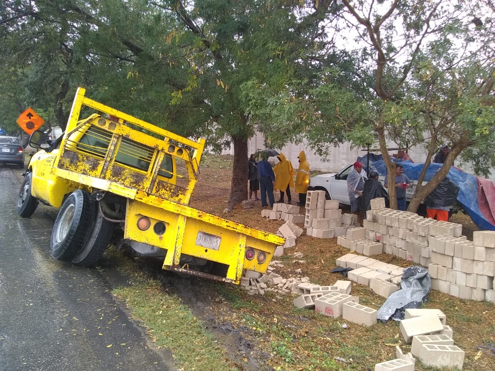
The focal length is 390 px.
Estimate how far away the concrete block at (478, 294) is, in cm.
557.0
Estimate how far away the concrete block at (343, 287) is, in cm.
566.8
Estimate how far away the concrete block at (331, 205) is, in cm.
898.4
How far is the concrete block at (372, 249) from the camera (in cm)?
759.8
